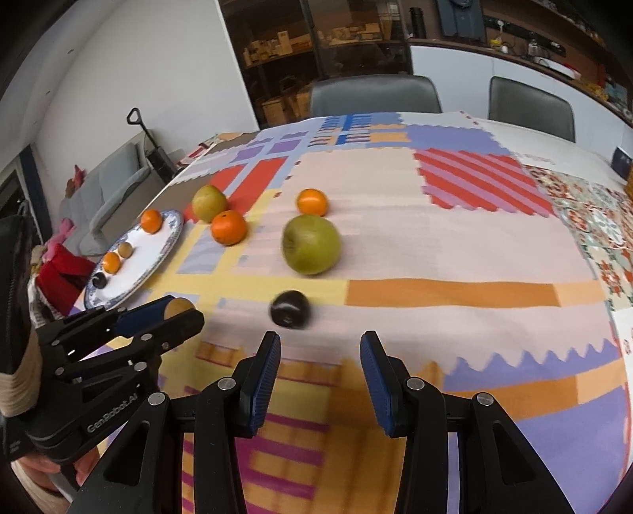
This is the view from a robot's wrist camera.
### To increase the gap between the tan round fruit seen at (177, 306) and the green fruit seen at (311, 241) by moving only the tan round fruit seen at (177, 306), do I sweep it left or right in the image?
Left.

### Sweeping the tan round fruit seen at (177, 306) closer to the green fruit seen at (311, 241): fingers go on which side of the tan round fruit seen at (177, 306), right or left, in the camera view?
Left.

